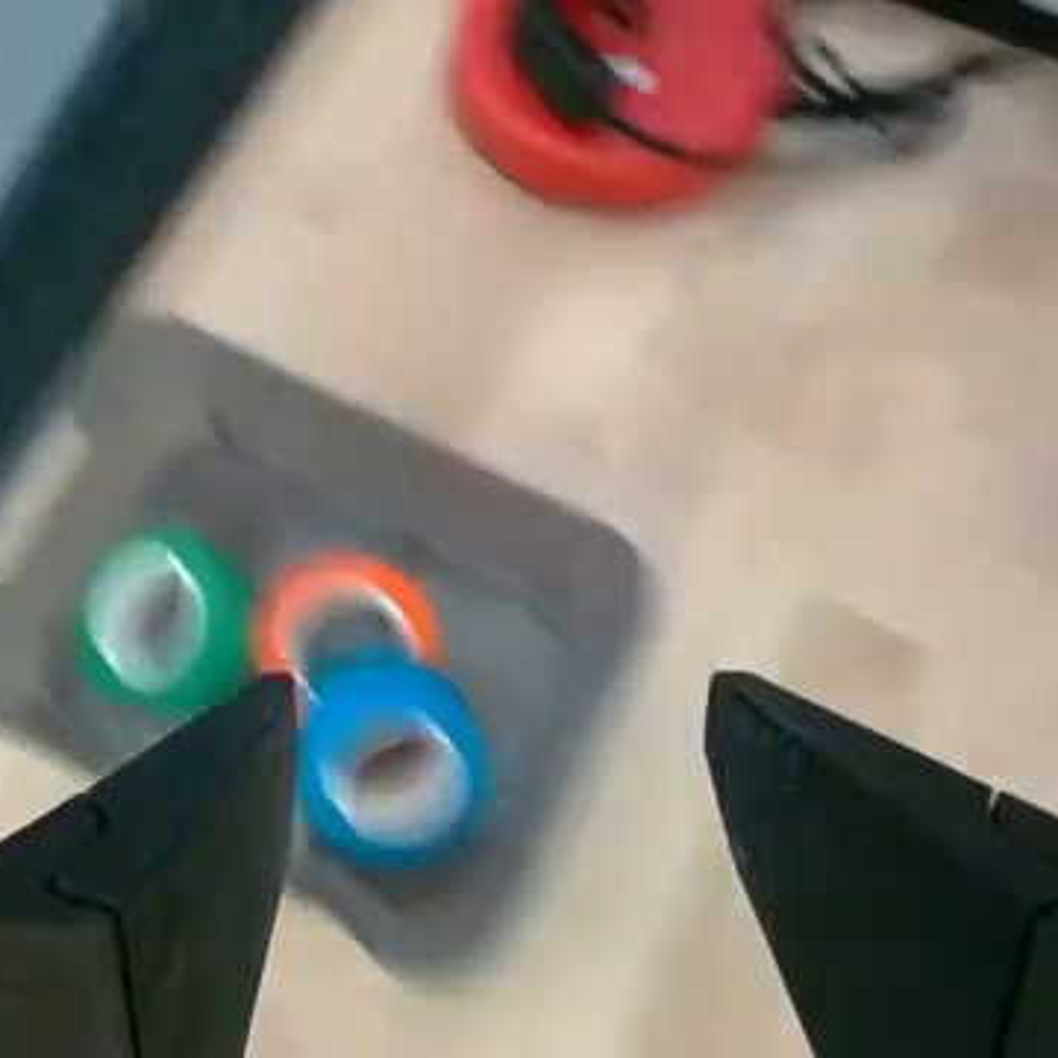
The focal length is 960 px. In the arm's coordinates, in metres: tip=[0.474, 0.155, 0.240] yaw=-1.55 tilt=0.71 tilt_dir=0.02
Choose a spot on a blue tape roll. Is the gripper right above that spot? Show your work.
Blue tape roll: at (389, 756)
Where the gripper would land: (448, 827)
Error right in the picture ≈ -0.019 m
Error up in the picture ≈ 0.021 m
Picture right, in the arm's axes = (cos(yaw), sin(yaw)) = (cos(-1.55), sin(-1.55)) = (0.021, -1.000)
Picture up, in the arm's axes = (-sin(yaw), cos(yaw)) = (1.000, 0.021)
Move = error right · picture right + error up · picture up = -0.019 · (0.021, -1.000) + 0.021 · (1.000, 0.021) = (0.021, 0.019) m
Target = tip + move = (0.474, 0.155) + (0.021, 0.019) = (0.495, 0.174) m
Distance to move = √(0.021² + 0.019²) = 0.028 m
Lined up (within 0.02 m)? 0.028 ≥ 0.02, so no
